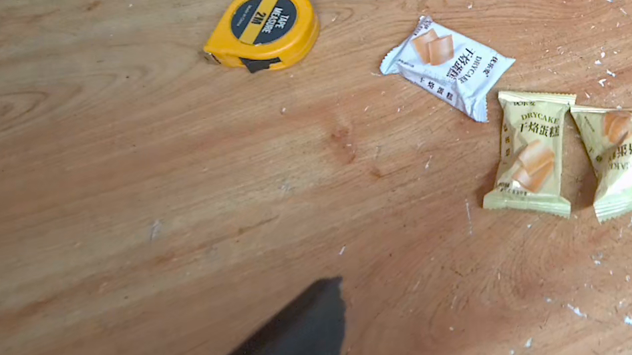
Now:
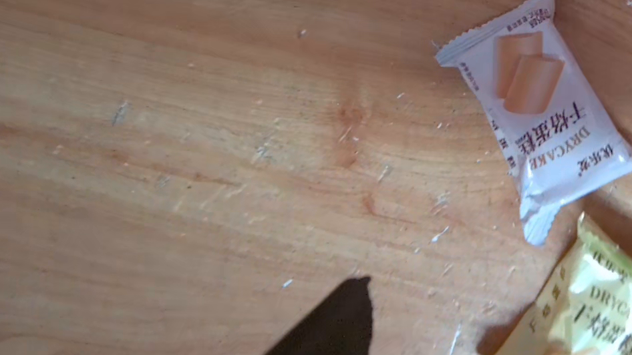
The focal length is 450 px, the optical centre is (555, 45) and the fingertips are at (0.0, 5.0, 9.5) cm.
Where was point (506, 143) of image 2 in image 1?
[441, 88]
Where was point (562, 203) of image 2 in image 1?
[486, 92]
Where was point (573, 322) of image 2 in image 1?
[521, 133]
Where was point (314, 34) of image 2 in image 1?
[292, 107]
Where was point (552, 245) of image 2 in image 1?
[493, 119]
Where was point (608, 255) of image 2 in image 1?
[521, 99]
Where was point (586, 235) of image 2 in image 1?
[506, 97]
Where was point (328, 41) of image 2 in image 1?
[304, 106]
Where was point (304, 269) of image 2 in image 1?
[349, 234]
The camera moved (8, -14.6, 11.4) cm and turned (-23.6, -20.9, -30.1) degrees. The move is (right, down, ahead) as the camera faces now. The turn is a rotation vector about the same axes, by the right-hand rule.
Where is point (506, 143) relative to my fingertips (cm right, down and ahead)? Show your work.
Same point in image 1: (441, 88)
Lens distortion: small
With the camera's turn undone = (441, 88) rotated by (23.6, 20.9, 30.1) degrees = (645, -117)
Parallax in y = -117 − 143 = -260 px
Pixels from centre = -117 − 45 = -162 px
Depth = (focal length × move down − pixels from centre × move ahead) / parallax = (450 × (-14.6) − (-162) × 11.4) / (-260) = (-6570 − (-1846.8)) / (-260) = -4723.2 / (-260) = 18.2 cm
Right of the camera ≈ -2.0 cm
Down from the camera ≈ 3.7 cm
From the fingertips = (right, down, depth) − fingertips = (-2.0, 3.7, 18.2) − (0.0, 5.0, 9.5) = (-2.0, -1.3, 8.7) cm
If I closed now, would that point be between the fingertips? no
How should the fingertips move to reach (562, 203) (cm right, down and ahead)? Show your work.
Same point in image 1: (486, 92)
Lens distortion: small
With the camera's turn undone = (486, 92) rotated by (23.6, 20.9, 30.1) degrees = (683, -91)
Parallax in y = -91 − 203 = -294 px
Pixels from centre = -91 − 45 = -136 px
Depth = (focal length × move down − pixels from centre × move ahead) / parallax = (450 × (-14.6) − (-136) × 11.4) / (-294) = (-6570 − (-1550.4)) / (-294) = -5019.6 / (-294) = 17.1 cm
Right of the camera ≈ 0.3 cm
Down from the camera ≈ 5.7 cm
From the fingertips = (right, down, depth) − fingertips = (0.3, 5.7, 17.1) − (0.0, 5.0, 9.5) = (0.3, 0.7, 7.6) cm
If I closed now, would that point be between the fingertips? no
